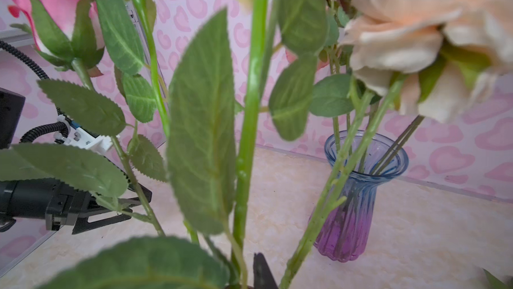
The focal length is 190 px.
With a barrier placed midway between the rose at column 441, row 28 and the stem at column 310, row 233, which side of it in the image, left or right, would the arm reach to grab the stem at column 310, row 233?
left
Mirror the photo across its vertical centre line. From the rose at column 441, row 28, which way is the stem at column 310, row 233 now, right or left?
right
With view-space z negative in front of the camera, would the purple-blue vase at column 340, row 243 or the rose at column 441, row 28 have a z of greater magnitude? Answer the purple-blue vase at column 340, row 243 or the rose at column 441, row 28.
the purple-blue vase
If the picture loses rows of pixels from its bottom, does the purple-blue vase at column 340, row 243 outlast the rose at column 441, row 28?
no
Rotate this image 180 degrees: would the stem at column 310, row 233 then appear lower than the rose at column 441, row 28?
no
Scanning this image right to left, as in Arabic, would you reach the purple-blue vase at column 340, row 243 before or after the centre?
before
